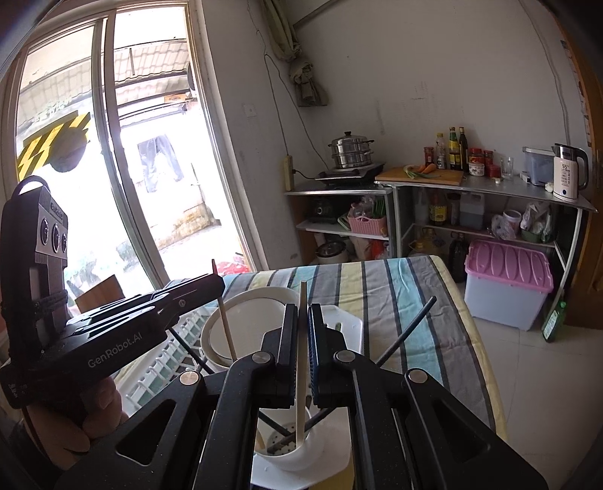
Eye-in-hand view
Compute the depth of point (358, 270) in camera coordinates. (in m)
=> That's 0.491 m.
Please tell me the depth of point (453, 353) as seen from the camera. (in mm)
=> I'd say 247 mm.
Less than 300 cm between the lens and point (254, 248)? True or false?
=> True.
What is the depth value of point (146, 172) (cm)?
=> Around 224.3 cm.
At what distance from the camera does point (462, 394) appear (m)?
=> The depth is 0.190 m.
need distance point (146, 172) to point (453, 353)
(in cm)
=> Roughly 308.1 cm in a straight line.
